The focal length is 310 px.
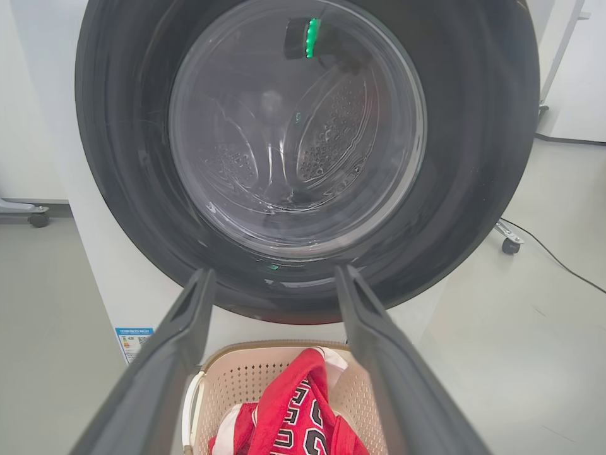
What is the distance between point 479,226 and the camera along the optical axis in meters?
0.35

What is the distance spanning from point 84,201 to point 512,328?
1074 mm

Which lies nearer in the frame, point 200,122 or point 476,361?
point 200,122

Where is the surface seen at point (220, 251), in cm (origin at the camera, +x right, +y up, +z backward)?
(-11.0, -3.3, -40.6)

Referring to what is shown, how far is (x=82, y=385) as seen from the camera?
44.5 centimetres

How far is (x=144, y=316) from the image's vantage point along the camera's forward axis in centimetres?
49.9

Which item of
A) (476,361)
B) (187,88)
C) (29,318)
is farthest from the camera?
(476,361)

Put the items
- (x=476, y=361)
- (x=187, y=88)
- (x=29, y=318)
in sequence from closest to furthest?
(x=187, y=88), (x=29, y=318), (x=476, y=361)

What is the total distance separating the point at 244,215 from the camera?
0.42m

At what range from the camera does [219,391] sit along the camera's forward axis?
0.43 metres

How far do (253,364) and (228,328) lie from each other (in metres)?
0.07

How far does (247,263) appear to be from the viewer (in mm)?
415

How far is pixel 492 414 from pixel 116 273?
0.77m

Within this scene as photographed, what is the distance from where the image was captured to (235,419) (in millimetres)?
366

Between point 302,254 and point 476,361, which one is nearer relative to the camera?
point 302,254

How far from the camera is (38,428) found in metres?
0.38

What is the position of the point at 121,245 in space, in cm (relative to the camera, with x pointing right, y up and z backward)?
(-26.6, -2.6, -42.8)

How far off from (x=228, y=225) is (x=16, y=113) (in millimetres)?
809

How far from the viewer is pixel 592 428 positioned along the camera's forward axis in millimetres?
663

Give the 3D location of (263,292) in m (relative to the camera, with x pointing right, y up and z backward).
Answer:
(-0.052, -0.088, -0.408)

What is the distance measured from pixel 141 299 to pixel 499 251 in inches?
53.28

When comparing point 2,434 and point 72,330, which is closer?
point 2,434

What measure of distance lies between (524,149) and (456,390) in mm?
548
